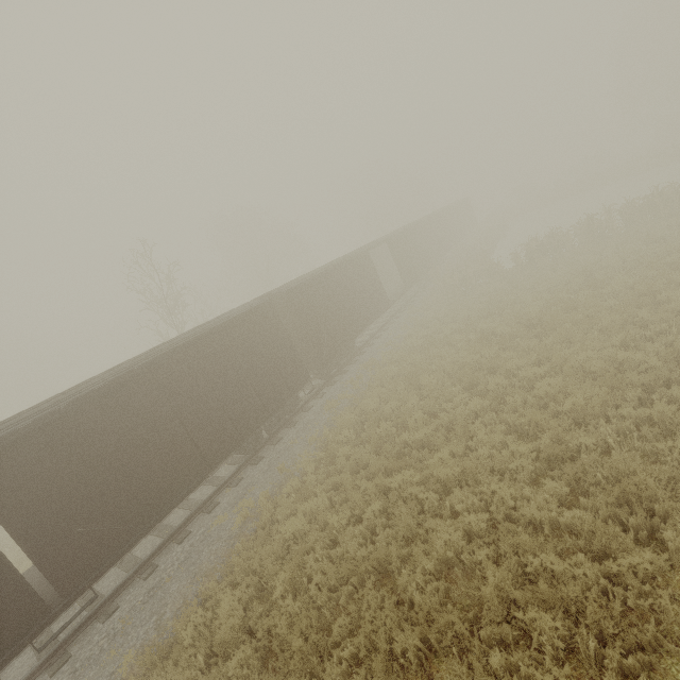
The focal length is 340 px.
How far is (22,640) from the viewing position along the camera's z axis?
253 inches

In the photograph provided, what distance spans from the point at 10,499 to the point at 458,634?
8.56m

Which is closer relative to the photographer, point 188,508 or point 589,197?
point 188,508

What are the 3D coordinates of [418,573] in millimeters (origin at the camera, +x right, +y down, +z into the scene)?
(1366, 4078, 5945)

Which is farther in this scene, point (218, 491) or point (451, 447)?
point (218, 491)

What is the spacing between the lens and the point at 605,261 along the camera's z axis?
590 inches

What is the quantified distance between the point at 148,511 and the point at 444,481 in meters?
7.29

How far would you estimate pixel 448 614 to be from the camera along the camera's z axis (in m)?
5.05

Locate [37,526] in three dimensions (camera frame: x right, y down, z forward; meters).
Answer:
(-6.17, 3.80, 6.94)

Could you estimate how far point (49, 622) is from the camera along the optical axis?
669cm

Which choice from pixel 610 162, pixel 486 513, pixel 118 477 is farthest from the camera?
pixel 610 162

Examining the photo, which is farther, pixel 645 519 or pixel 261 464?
pixel 261 464

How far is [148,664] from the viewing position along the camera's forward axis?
21.7 ft

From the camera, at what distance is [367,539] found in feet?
24.3

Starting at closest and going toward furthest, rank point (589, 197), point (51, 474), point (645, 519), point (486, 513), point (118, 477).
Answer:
1. point (645, 519)
2. point (486, 513)
3. point (51, 474)
4. point (118, 477)
5. point (589, 197)

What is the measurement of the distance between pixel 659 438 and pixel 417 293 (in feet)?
66.1

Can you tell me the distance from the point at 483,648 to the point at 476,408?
5807 mm

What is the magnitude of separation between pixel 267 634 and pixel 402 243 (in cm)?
2235

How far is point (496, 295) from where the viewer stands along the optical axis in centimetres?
1755

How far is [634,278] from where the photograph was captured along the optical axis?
12570 mm

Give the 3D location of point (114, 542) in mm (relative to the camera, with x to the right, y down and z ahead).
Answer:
(-5204, 4665, 7836)

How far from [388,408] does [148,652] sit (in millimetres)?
8199

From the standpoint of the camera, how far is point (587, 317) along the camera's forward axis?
39.3 feet
